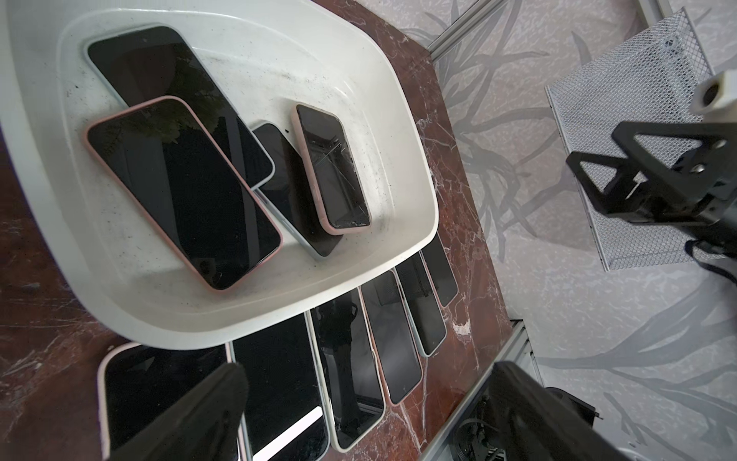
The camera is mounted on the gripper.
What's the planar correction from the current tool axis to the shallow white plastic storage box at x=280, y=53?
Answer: left by 10.5 cm, then up by 12.5 cm
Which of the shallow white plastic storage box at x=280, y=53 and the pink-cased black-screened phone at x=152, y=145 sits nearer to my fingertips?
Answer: pink-cased black-screened phone
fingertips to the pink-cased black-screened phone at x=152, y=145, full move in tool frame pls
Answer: left by 16.7 cm, then up by 5.2 cm, then forward by 14.5 cm
